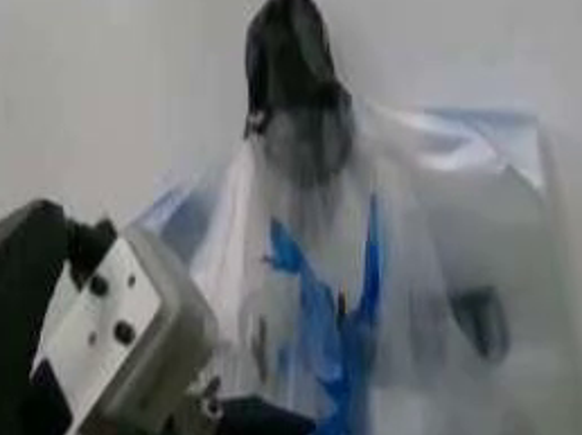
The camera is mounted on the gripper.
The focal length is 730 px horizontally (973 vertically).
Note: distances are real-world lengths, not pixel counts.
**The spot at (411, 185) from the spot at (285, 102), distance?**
3.5 inches

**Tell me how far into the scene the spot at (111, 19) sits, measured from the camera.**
22.7 inches

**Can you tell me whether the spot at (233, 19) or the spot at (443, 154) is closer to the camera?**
the spot at (443, 154)

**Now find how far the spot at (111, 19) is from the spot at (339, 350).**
11.1 inches

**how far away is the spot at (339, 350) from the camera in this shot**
17.2 inches

